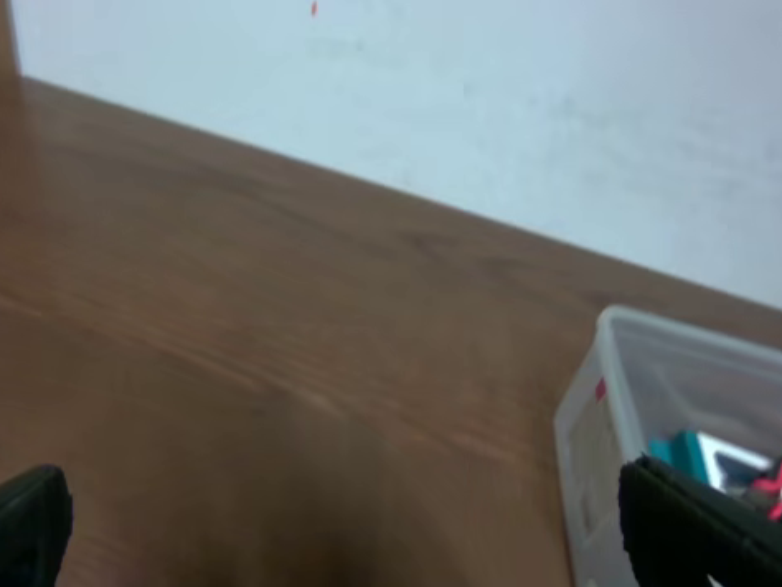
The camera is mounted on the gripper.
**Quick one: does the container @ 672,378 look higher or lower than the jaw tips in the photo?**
Higher

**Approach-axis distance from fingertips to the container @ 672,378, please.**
243 millimeters

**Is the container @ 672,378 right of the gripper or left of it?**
Right

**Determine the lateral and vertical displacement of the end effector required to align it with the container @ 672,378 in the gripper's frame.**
220 millimeters to the right, 146 millimeters down

